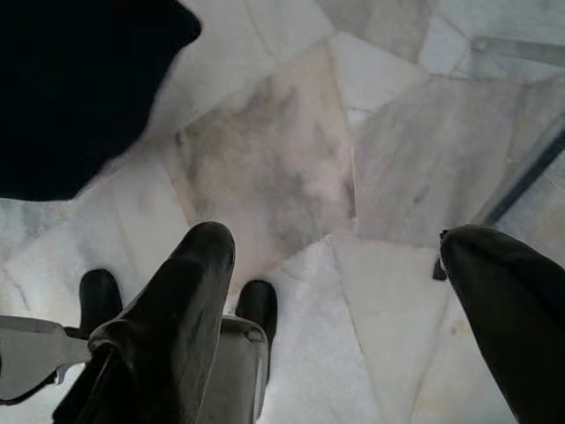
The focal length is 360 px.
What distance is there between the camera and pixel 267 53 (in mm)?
634

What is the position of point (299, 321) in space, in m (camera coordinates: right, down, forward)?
(0.028, 0.198, 0.606)

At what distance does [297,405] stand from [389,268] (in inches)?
11.11

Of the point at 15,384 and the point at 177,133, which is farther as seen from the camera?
the point at 177,133

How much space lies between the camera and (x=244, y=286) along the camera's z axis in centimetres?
61.1

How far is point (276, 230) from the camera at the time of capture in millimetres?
616

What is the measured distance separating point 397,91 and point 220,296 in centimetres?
61.9

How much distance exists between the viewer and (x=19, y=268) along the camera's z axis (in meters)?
0.624

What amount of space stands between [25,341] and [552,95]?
86.4 cm

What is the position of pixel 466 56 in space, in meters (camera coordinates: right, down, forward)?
(0.322, -0.264, 0.619)

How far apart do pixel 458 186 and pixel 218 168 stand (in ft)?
1.367

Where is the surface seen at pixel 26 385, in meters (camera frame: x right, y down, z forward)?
(-0.303, 0.211, 0.416)

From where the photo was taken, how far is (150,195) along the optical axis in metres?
0.624

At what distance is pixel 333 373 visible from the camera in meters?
0.600

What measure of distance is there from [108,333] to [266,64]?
2.083 ft

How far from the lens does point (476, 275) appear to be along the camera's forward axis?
0.083m

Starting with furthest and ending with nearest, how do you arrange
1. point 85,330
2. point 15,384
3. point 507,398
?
point 85,330, point 15,384, point 507,398

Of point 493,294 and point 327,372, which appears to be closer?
point 493,294

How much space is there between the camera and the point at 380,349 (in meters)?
0.599

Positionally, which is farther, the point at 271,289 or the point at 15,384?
the point at 271,289

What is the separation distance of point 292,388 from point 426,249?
329 millimetres

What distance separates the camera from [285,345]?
23.83 inches

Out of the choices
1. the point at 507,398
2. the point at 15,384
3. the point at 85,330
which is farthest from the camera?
the point at 85,330
